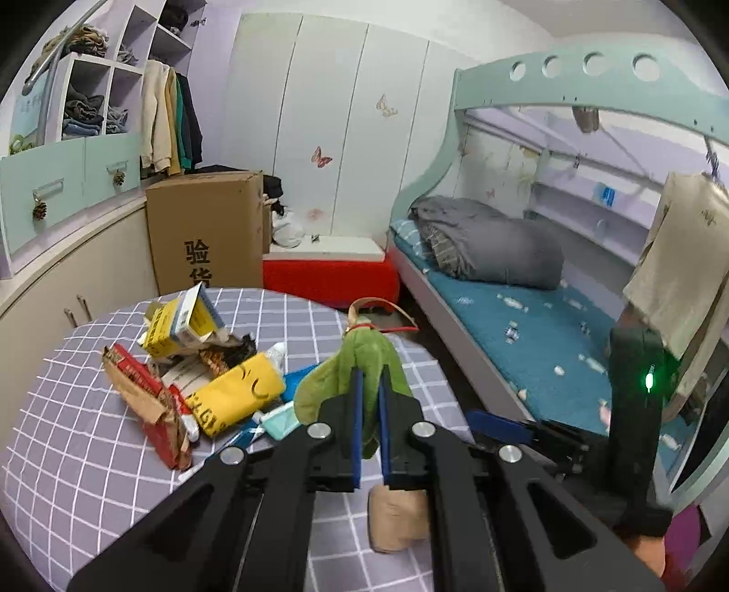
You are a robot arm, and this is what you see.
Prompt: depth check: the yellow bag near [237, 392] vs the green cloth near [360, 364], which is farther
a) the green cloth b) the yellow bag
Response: b

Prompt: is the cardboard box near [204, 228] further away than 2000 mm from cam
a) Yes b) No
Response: b

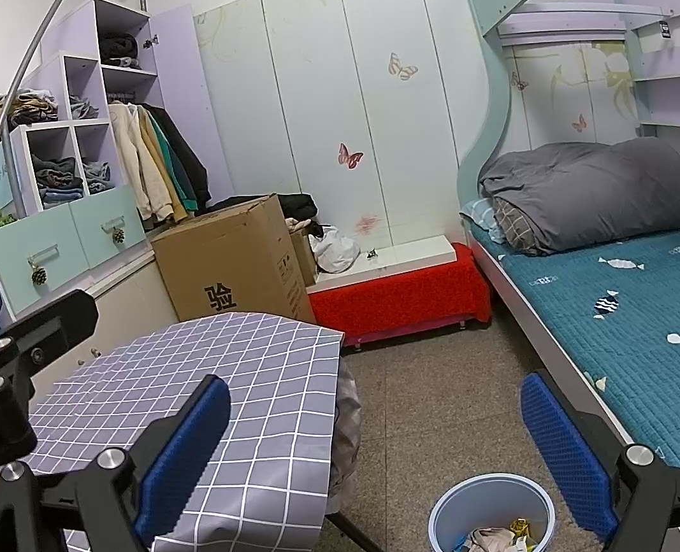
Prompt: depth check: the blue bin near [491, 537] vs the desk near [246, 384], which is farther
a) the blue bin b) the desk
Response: a

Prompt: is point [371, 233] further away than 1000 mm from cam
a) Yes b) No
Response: a

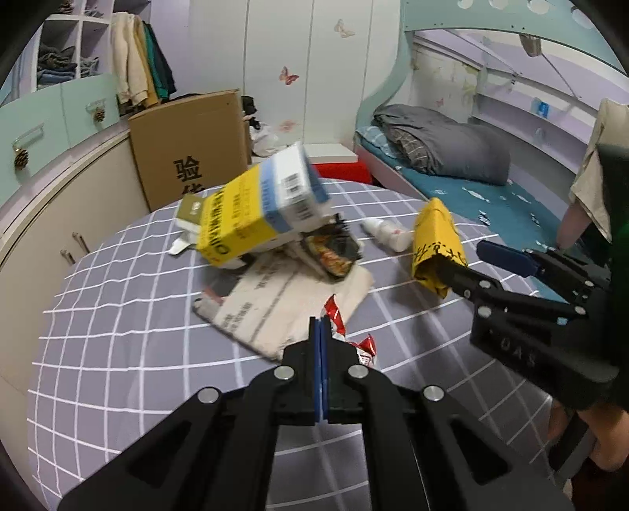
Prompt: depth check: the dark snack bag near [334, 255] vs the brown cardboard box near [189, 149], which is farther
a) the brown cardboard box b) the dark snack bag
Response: a

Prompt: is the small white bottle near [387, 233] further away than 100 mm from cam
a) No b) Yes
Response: b

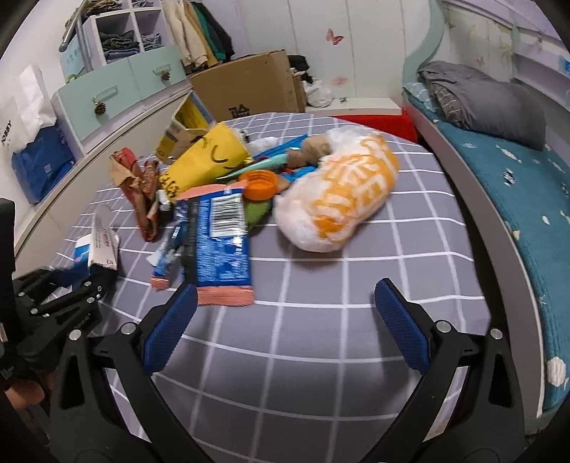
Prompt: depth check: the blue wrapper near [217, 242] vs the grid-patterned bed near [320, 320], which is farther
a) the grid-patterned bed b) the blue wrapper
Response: b

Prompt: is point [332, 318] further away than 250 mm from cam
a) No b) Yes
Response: a

